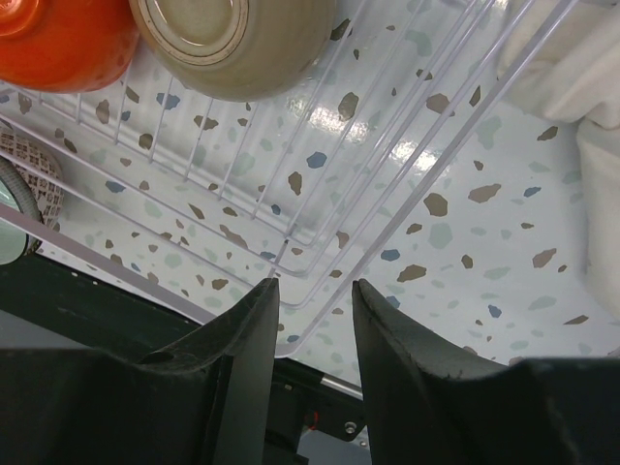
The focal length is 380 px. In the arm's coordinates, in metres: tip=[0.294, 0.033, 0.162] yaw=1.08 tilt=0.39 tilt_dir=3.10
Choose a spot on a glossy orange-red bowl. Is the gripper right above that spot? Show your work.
Glossy orange-red bowl: pixel (61, 46)
Where the gripper would land: (353, 158)
Error right in the image ≈ -0.148 m
Error up in the image ≈ 0.079 m
Image right, in the arm's axes = (cos(yaw), sin(yaw)) = (cos(1.08), sin(1.08)) = (0.471, 0.882)
Image up, in the arm's axes = (-sin(yaw), cos(yaw)) = (-0.882, 0.471)
Move = error right × image right + error up × image up = -0.148 × (0.471, 0.882) + 0.079 × (-0.882, 0.471) = (-0.139, -0.093) m
New position = tip + move = (0.294, 0.033) + (-0.139, -0.093) = (0.155, -0.060) m
Distance to move = √((-0.139)² + (-0.093)²) = 0.167 m
Lined up (within 0.02 m)? 0.167 ≥ 0.02, so no
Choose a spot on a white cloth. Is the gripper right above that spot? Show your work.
White cloth: pixel (569, 84)
Where the gripper would land: (353, 158)
Error right in the image ≈ 0.108 m
Error up in the image ≈ 0.063 m
Image right, in the arm's axes = (cos(yaw), sin(yaw)) = (cos(1.08), sin(1.08)) = (0.471, 0.882)
Image up, in the arm's axes = (-sin(yaw), cos(yaw)) = (-0.882, 0.471)
Move = error right × image right + error up × image up = 0.108 × (0.471, 0.882) + 0.063 × (-0.882, 0.471) = (-0.005, 0.125) m
New position = tip + move = (0.294, 0.033) + (-0.005, 0.125) = (0.289, 0.158) m
Distance to move = √((-0.005)² + 0.125²) = 0.125 m
Lined up (within 0.02 m)? 0.125 ≥ 0.02, so no
